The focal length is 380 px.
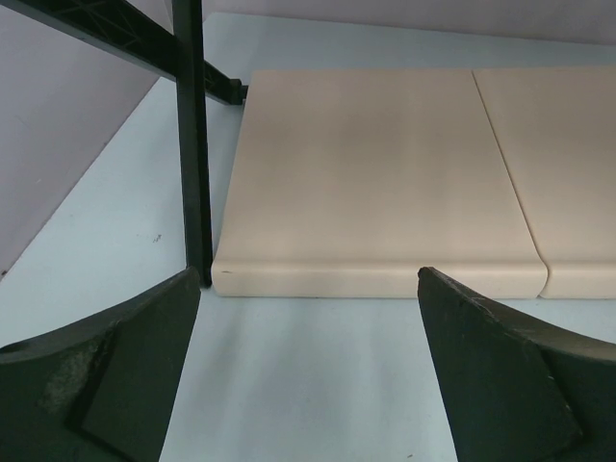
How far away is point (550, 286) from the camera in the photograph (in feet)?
0.82

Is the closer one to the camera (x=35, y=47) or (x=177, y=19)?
(x=177, y=19)

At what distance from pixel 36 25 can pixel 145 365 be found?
39.6cm

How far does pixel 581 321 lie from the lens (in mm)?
245

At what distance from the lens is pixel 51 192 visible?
0.37 meters

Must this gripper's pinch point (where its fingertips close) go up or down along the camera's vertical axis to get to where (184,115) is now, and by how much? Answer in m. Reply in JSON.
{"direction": "up", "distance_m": 0.093}

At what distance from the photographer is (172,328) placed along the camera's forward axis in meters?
0.12

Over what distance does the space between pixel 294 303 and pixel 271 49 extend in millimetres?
335

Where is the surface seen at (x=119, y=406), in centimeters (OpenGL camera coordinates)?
(-4.5, -4.1, -8.8)

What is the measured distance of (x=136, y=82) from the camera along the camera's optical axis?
1.564ft

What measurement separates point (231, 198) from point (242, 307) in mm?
81

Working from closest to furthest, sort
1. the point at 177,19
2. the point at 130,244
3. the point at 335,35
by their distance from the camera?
the point at 177,19, the point at 130,244, the point at 335,35

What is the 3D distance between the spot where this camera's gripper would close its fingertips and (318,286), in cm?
10.7

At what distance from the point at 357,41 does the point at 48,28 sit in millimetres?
328

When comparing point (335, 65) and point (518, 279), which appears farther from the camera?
point (335, 65)

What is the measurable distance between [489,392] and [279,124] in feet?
0.93

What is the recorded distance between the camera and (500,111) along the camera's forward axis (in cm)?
33.5

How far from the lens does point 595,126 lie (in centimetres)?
32.0

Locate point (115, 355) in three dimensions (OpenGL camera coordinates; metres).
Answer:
(-0.045, -0.028, -0.087)

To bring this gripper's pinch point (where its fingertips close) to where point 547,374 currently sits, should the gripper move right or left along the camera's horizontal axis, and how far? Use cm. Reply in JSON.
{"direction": "right", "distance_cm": 4.5}

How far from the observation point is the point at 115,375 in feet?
0.28

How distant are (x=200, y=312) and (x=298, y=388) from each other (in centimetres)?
8.6

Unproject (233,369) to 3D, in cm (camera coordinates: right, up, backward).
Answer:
(-4.9, -8.6, -23.8)

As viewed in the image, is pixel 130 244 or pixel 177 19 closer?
pixel 177 19

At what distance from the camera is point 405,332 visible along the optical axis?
24.7 centimetres

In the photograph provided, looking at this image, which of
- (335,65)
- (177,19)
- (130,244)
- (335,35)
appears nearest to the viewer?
(177,19)

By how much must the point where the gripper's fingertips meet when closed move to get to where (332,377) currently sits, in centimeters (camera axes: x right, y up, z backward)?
(1.5, -7.1, -8.3)
